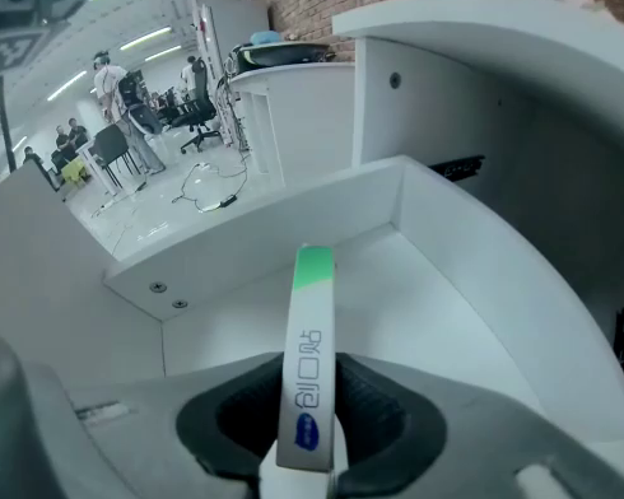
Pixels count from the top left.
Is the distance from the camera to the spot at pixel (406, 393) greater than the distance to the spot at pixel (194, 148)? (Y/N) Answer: N.
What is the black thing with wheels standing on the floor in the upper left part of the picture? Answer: It is a black office chair.
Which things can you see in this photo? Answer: A gripper, slim box, open drawer, desk, chairs, cables and people.
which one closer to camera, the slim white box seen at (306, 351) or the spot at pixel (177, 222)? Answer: The slim white box seen at (306, 351).
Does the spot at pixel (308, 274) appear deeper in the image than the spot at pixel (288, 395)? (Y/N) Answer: Y.
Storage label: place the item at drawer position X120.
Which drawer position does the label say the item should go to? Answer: X120
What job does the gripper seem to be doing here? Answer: Putting a small box into, or taking it from, a drawer.
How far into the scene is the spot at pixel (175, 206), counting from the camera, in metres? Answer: ~1.280 m.
